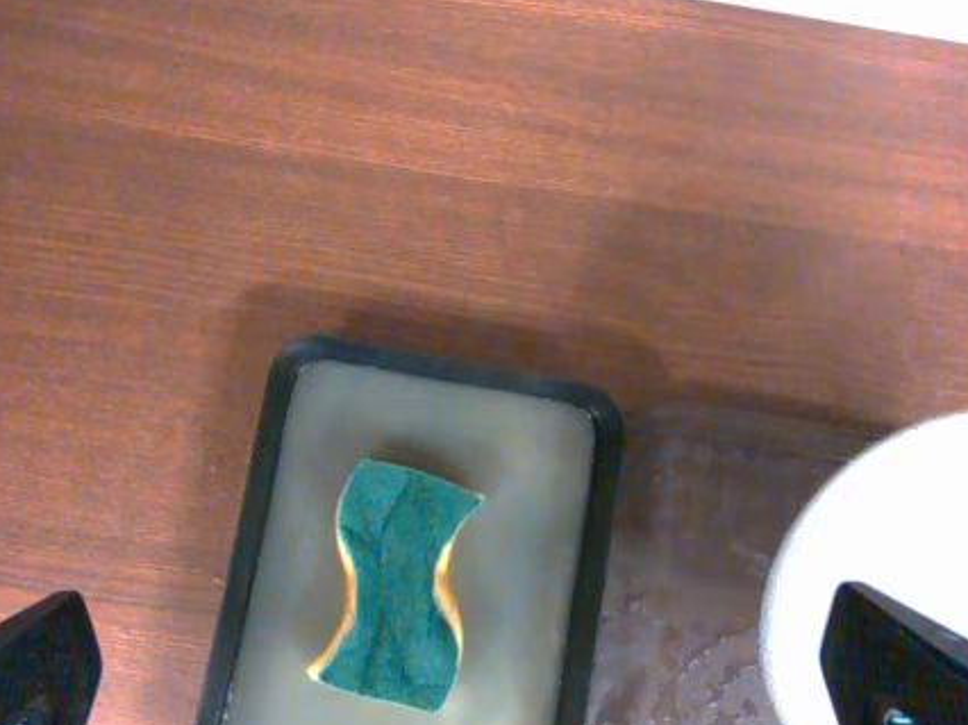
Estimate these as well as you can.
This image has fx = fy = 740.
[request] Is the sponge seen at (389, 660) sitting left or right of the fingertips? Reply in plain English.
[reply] To center on the sponge seen at (389, 660), the arm must translate left.
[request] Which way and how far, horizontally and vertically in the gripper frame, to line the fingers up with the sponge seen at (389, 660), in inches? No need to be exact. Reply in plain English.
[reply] To line the gripper up with the sponge seen at (389, 660) in its own frame, it should move 1in to the left and 9in down.
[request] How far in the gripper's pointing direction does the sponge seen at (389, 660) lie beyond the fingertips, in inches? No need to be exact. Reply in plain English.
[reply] Moving straight along its axis, the tool tip reaches the level of the sponge seen at (389, 660) after 8in.
